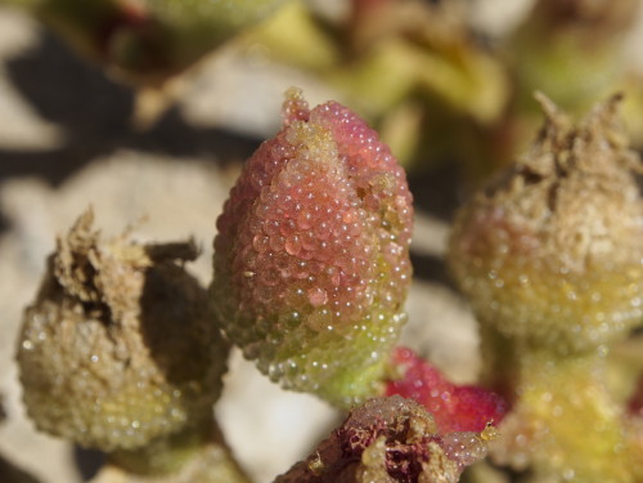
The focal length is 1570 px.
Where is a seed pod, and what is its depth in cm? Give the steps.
Position in the image: (315, 253)
Edge pixels: (313, 392), (320, 106)
Span in the image = √((320 - 313)² + (392 - 106)²) = 286 px
Actual span ≈ 1.1 cm
Depth = focal length · actual span / span in the image = 1570 · 1.1 / 286 = 6.0 cm
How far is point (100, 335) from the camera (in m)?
0.066
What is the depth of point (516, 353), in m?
0.075
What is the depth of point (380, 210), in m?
0.061
